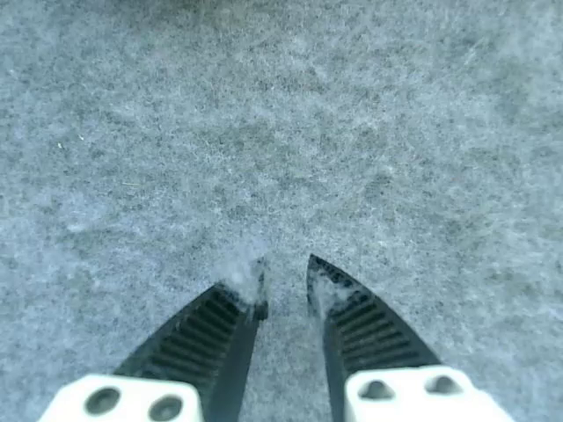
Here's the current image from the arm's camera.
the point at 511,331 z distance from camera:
5.1 inches
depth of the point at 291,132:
5.5 inches
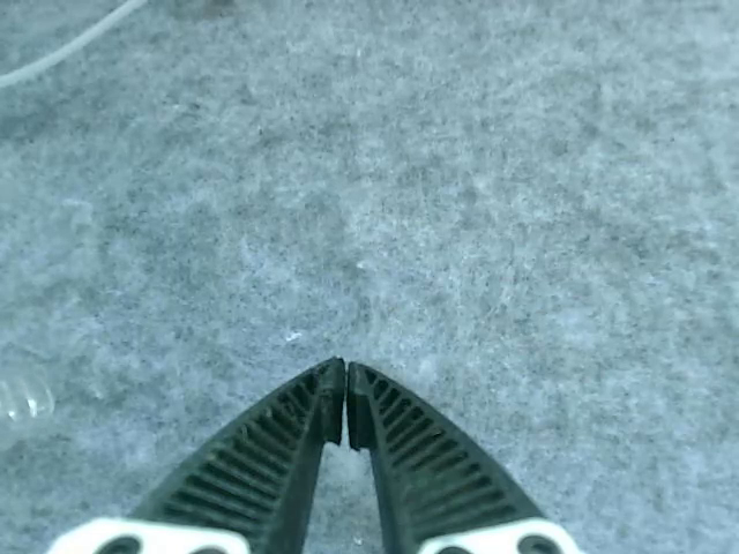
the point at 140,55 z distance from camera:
7.2 inches
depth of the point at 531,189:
6.3 inches
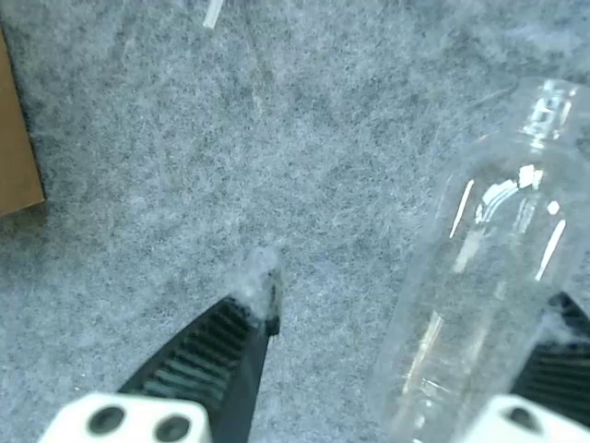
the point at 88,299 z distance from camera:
6.7 inches
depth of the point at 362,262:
5.9 inches
